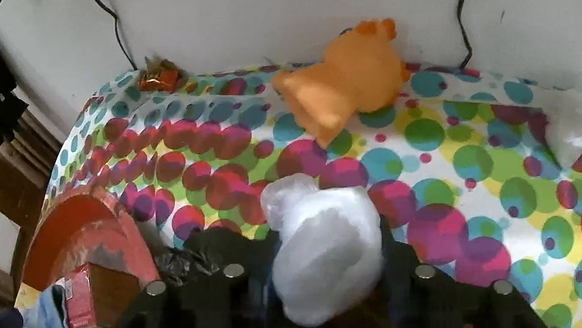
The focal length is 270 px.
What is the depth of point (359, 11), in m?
0.164
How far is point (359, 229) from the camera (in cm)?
9.3
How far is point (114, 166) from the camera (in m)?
0.207
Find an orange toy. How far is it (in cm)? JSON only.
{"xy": [360, 73], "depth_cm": 13.8}
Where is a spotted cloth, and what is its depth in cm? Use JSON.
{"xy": [461, 171], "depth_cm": 13.4}
